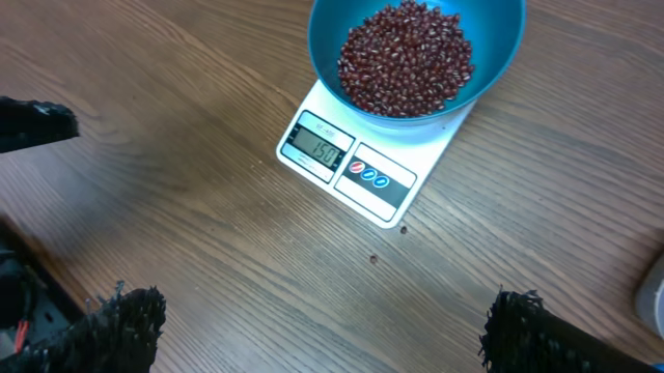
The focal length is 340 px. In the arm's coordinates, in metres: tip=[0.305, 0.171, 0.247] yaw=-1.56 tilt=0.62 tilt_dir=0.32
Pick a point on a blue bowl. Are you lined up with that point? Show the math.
Blue bowl: at (492, 24)
Where the gripper would land if lowered straight down: (384, 258)
Error right in the picture ≈ 0.099 m
Error up in the picture ≈ 0.201 m
Picture right, in the arm's axes = (cos(yaw), sin(yaw)) = (cos(-1.56), sin(-1.56)) = (0.011, -1.000)
Picture up, in the arm's axes = (-sin(yaw), cos(yaw)) = (1.000, 0.011)
Move = error right * picture right + error up * picture up = 0.099 * (0.011, -1.000) + 0.201 * (1.000, 0.011) = (0.202, -0.097) m
New position = tip + move = (0.305, 0.171) + (0.202, -0.097) = (0.507, 0.074) m
Distance to move = sqrt(0.202^2 + (-0.097)^2) = 0.224 m
Lined up (within 0.02 m)? 0.224 >= 0.02, so no
